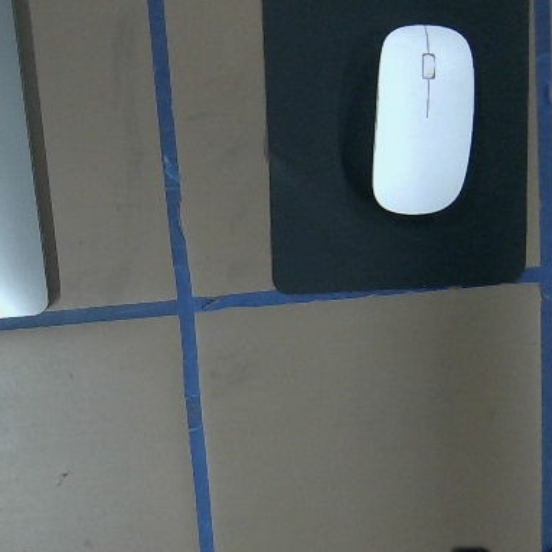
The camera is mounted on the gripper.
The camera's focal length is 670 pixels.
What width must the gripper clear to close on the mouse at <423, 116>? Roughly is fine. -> About 2 inches.
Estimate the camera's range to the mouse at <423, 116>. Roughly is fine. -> About 16 inches.
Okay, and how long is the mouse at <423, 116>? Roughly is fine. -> About 4 inches.
